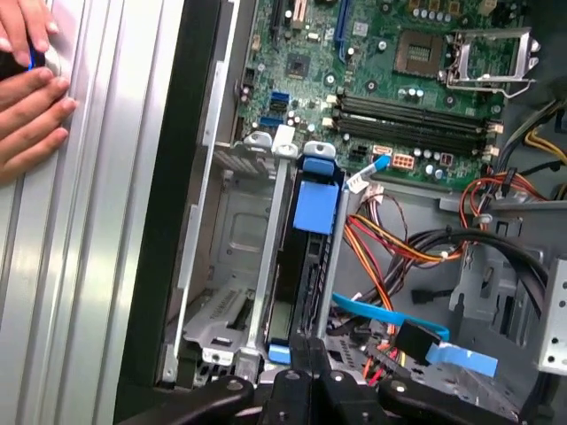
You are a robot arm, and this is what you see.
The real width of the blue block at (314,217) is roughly 2.2 cm.
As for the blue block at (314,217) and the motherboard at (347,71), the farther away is the motherboard.
